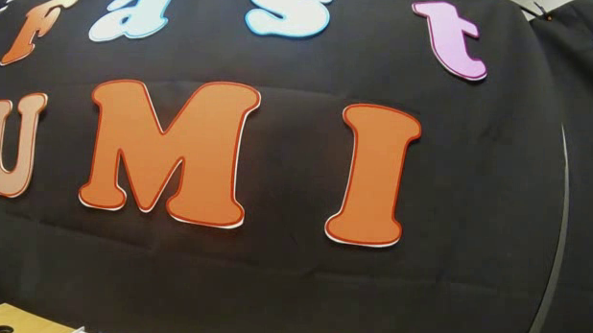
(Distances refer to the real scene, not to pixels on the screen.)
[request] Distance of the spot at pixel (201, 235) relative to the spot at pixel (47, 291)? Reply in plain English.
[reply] Around 48.0 cm.
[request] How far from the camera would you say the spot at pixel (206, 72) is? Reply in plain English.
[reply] About 57.0 cm from the camera.
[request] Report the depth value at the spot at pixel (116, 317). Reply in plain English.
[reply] Roughly 53.2 cm from the viewpoint.
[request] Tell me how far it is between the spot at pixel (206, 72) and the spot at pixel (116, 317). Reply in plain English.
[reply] I'd say 64.7 cm.
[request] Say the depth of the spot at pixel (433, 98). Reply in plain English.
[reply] Looks like 59.3 cm.
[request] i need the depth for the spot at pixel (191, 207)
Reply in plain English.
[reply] It's roughly 54.3 cm from the lens.
